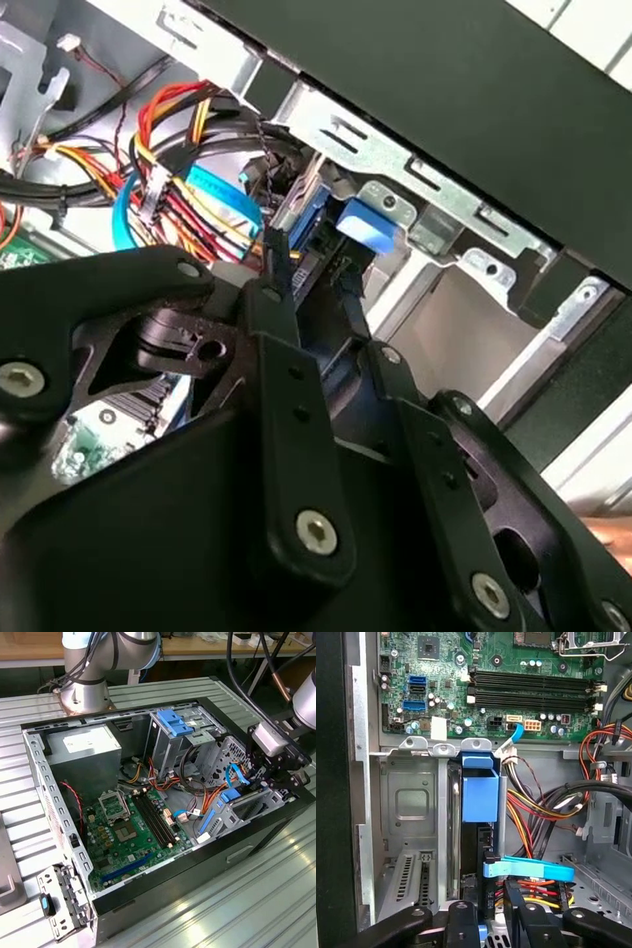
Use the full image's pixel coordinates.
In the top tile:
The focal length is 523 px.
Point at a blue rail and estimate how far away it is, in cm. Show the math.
Pixel: (362, 224)
Opposite edges: (342, 211), (394, 243)
Apparent size = √((394 - 342)² + (243 - 211)²) = 61 px
True size ≈ 1.7 cm
Depth = focal length · true size / apparent size = 523 · 1.7 / 61 = 14.6 cm
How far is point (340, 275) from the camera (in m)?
0.154
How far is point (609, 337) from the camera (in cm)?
13.9
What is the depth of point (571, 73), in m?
0.119
